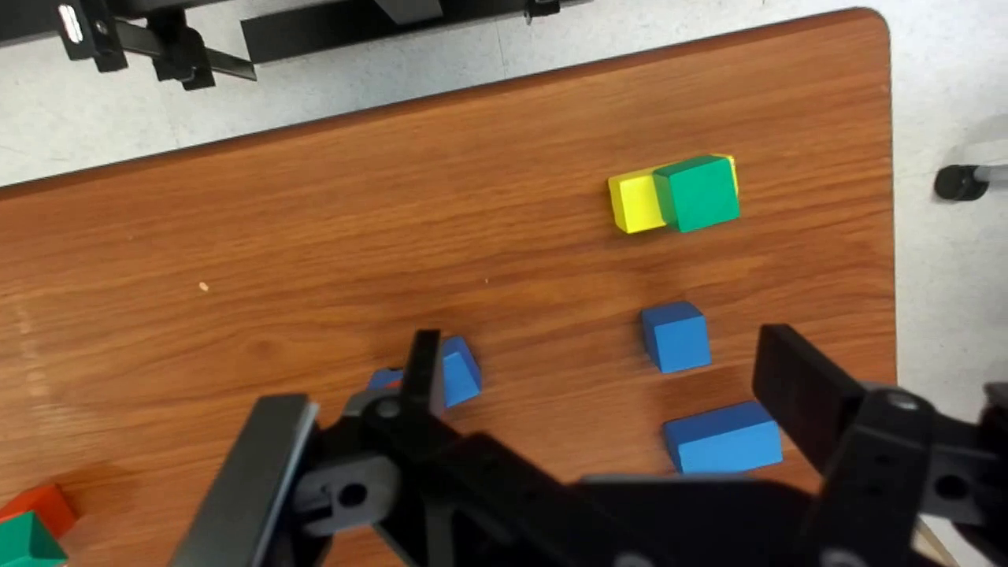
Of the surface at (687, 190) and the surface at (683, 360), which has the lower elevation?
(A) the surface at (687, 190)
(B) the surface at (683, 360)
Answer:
(B) the surface at (683, 360)
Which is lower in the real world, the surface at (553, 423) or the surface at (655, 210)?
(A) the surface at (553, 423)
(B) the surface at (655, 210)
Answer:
(A) the surface at (553, 423)
